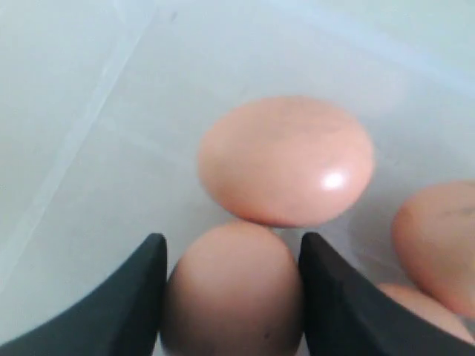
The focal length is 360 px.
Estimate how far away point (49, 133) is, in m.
0.16
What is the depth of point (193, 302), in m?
0.10
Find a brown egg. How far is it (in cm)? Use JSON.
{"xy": [234, 293], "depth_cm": 9.8}
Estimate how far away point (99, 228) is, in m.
0.15
